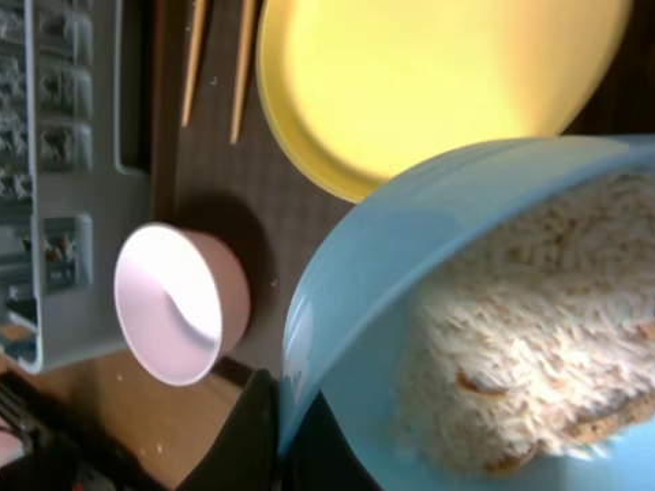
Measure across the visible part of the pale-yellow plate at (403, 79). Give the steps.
True size ≈ 17.4 cm
Opposite edges: (262, 100), (584, 100)
Size in the image = 584 - 262 = 322 px
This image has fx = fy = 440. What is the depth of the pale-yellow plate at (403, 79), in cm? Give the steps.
Distance from the camera = focal length * true size / size in the image = 440 * 17.4 / 322 = 23.8 cm
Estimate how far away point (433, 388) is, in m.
0.141
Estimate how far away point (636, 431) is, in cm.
12.6
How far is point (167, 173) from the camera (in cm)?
37.4
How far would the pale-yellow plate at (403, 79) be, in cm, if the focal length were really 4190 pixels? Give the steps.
Distance from the camera = focal length * true size / size in the image = 4190 * 17.4 / 322 = 226.4 cm
